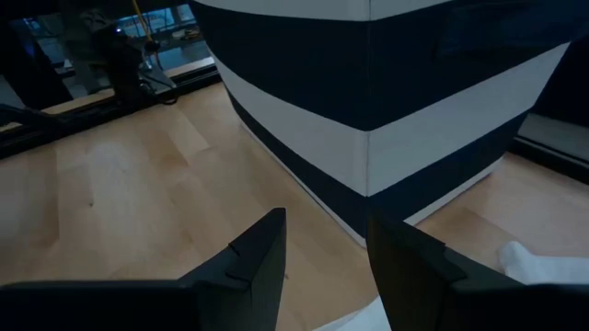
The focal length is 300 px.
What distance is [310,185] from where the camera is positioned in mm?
328

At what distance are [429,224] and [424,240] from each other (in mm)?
260

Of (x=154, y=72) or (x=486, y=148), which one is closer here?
(x=486, y=148)

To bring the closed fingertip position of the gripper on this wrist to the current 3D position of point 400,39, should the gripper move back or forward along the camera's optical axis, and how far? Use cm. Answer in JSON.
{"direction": "forward", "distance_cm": 4.3}

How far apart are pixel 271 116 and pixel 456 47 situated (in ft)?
0.579

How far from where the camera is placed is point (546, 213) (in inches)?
12.11

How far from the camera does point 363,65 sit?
6.10 inches

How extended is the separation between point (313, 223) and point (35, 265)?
0.304 metres

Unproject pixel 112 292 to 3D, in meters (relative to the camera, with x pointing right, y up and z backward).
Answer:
(-0.023, -0.015, -0.036)

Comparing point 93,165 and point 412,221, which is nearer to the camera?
point 412,221

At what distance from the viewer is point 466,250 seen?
28.4 cm

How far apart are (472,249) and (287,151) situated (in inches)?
8.09

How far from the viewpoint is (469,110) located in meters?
0.236

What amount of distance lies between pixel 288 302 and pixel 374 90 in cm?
19.4

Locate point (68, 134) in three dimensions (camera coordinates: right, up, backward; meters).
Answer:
(-0.428, 0.059, -0.550)

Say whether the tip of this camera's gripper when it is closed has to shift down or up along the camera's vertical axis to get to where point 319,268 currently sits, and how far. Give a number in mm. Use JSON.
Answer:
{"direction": "down", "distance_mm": 77}

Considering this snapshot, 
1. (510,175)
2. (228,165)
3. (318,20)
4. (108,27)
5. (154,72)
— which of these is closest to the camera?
(318,20)

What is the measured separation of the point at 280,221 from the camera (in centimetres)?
9.2

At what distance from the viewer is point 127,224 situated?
1.168ft

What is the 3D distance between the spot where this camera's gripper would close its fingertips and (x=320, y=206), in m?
0.240

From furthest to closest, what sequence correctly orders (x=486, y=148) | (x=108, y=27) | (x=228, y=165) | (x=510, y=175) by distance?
(x=108, y=27)
(x=228, y=165)
(x=510, y=175)
(x=486, y=148)

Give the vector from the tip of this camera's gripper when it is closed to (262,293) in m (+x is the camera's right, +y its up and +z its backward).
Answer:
(-0.019, -0.010, 0.042)

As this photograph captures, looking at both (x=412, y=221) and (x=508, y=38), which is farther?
(x=412, y=221)

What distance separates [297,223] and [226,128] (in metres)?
0.252

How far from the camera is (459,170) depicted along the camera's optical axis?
0.294 m

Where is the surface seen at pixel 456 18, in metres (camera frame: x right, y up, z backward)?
(0.083, 0.080, -0.161)

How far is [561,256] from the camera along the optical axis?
0.269 m
